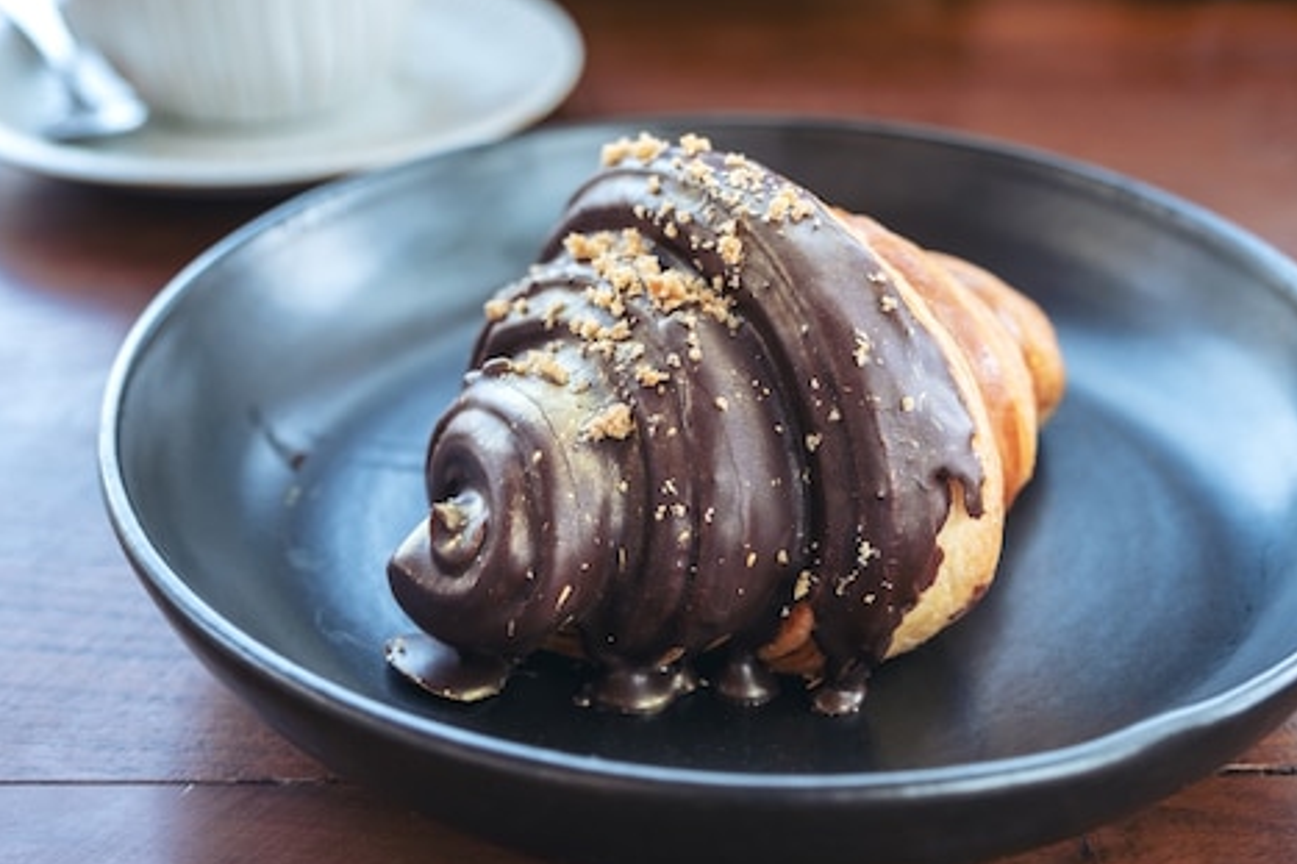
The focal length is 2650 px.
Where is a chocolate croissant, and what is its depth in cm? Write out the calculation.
Pixel: (723, 448)
Edge pixels: (390, 582), (1040, 315)
Span in the image = √((1040 − 390)² + (582 − 315)²) = 703 px
True span ≈ 11.0 cm
Depth = focal length × true span / span in the image = 2650 × 11.0 / 703 = 41.5 cm
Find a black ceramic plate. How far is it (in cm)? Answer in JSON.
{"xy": [967, 732], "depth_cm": 41.3}
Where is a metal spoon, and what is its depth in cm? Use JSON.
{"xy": [59, 48], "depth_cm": 61.5}
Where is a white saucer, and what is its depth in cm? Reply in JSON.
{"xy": [406, 118], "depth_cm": 61.6}
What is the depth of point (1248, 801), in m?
0.41
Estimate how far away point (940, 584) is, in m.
0.42
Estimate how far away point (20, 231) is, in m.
0.57
